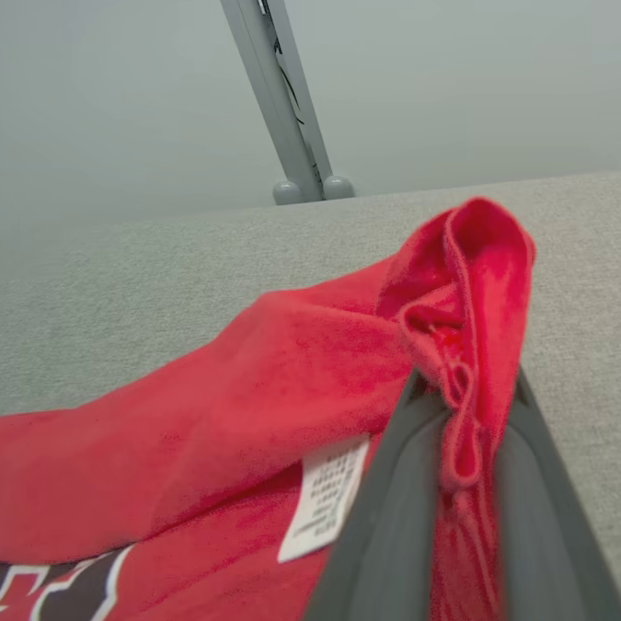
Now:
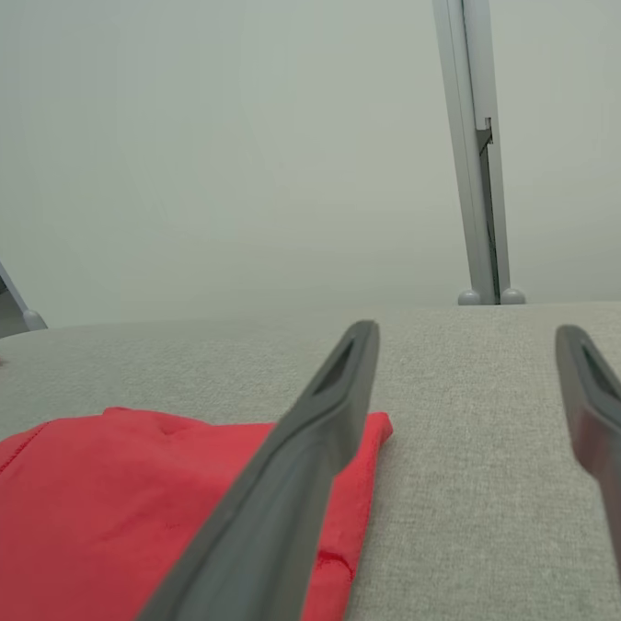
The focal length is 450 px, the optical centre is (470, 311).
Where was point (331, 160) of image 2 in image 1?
[48, 13]
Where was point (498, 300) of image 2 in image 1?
[321, 190]
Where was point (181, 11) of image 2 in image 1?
out of view
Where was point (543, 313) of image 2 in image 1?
[312, 214]
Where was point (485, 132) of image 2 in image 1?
out of view
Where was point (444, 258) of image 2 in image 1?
[242, 142]
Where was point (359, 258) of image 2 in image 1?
[130, 148]
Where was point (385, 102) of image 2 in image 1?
out of view
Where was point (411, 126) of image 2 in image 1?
out of view
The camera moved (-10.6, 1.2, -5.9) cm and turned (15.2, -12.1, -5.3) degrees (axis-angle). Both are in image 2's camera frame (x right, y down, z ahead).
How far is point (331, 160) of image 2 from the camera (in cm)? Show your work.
Same point in image 1: (48, 13)
Lens distortion: too large to triangulate
Depth ≈ 66.1 cm
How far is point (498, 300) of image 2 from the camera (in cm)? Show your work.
Same point in image 1: (321, 190)
Lens distortion: small
Corrected for the turn = (321, 190) rotated by (-15.2, 12.1, 5.3) degrees = (430, 307)
Parallax in x = 430 - 498 = -68 px
Pixels from centre = 430 - 470 = -40 px
Depth = (focal length · move right - pixels from centre · move ahead) / parallax = (450 · (-10.6) - (-40) · (-5.9)) / (-68) = (-4770 - 236) / (-68) = -5006 / (-68) = 73.6 cm
